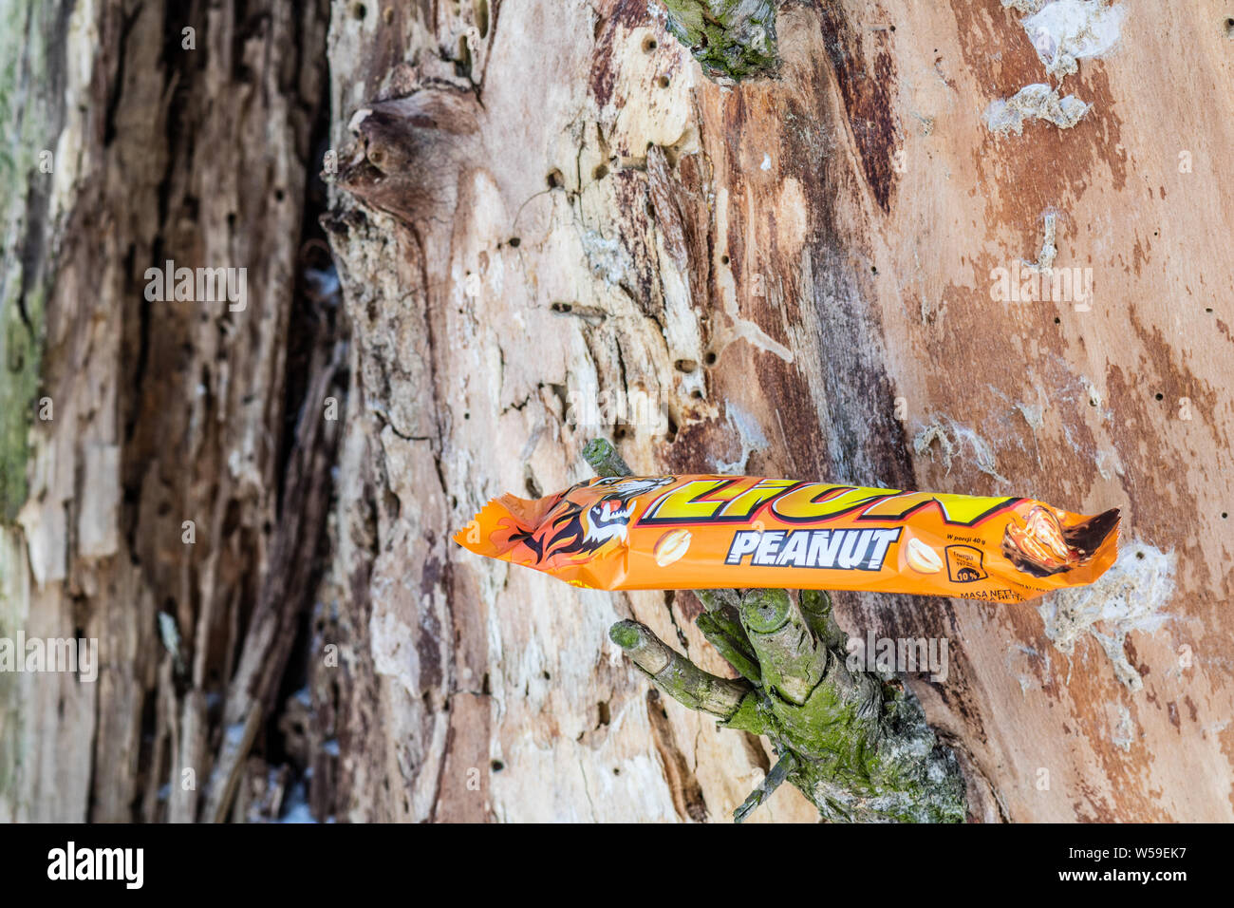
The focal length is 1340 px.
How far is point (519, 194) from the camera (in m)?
0.44
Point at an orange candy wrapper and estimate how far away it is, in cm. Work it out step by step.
Position in the image: (794, 535)
Endpoints: (464, 530), (1115, 550)
Apparent size = √((1115 − 464)² + (550 − 530)²) = 651 px
Physical size ≈ 16.3 cm
Distance = focal length × physical size ÷ apparent size = 1340 × 16.3 ÷ 651 = 33.6 cm
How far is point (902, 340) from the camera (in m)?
0.38
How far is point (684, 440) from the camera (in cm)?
41.5
